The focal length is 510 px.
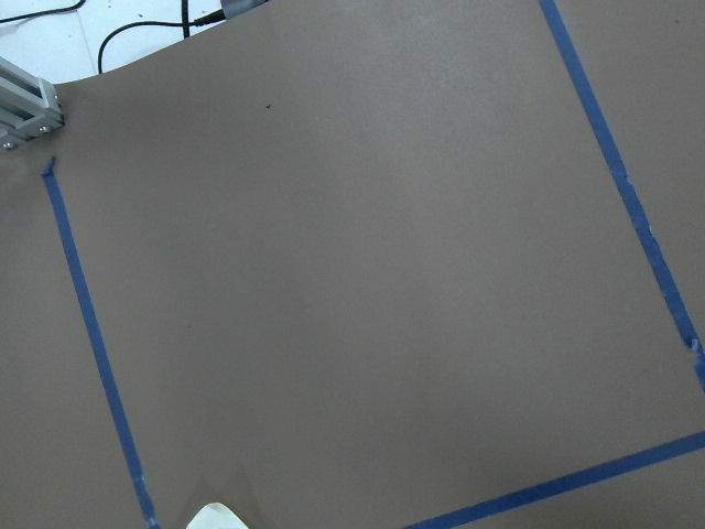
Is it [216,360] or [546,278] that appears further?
[216,360]

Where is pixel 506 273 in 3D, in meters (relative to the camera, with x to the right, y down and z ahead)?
(0.105, 0.008, 0.353)

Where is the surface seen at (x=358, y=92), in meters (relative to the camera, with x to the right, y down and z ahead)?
(0.003, -0.127, 0.379)

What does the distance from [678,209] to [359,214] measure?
0.215m

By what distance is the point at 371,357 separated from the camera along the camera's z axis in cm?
36.0

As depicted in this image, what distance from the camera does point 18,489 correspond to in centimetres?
38.8

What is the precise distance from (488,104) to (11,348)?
409mm

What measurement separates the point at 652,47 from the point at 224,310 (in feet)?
1.169

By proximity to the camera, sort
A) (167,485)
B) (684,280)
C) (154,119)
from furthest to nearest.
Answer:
(154,119), (167,485), (684,280)

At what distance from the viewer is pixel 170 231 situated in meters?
0.390

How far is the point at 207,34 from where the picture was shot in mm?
401

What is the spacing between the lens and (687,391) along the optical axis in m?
0.330

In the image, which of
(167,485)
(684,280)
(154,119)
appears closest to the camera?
(684,280)

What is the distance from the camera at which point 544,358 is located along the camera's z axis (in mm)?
344

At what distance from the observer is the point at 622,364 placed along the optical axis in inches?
13.28

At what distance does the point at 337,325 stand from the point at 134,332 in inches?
6.14

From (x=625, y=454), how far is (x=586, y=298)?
0.342ft

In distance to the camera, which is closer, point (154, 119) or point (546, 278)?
point (546, 278)

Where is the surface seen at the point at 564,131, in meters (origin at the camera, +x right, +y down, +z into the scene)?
(0.147, -0.092, 0.356)

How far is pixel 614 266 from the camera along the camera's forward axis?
1.127ft

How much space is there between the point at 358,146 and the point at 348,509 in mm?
258

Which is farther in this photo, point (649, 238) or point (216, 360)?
point (216, 360)

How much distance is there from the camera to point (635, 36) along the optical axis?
1.163 ft
